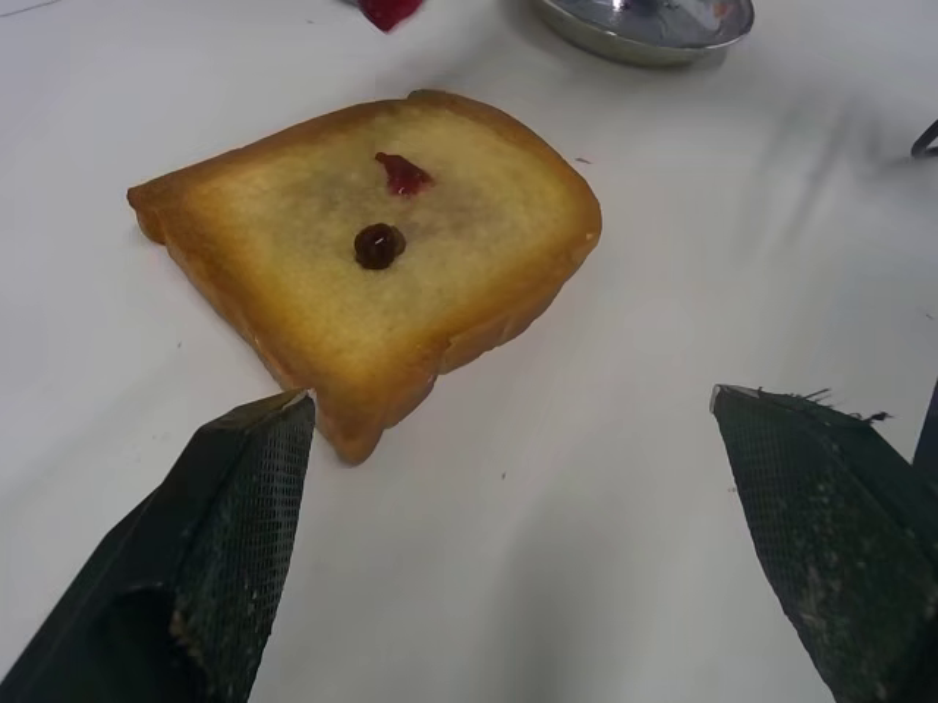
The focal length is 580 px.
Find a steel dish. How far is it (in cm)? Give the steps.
Location: (645, 22)
Edges: (557, 33), (748, 33)
Apparent size = 748 - 557 = 191 px
Real size: about 10.2 cm
Distance = focal length * real size / apparent size = 580 * 10.2 / 191 = 31.0 cm
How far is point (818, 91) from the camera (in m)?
0.33
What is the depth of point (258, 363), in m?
0.17
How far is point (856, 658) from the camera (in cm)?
6.7
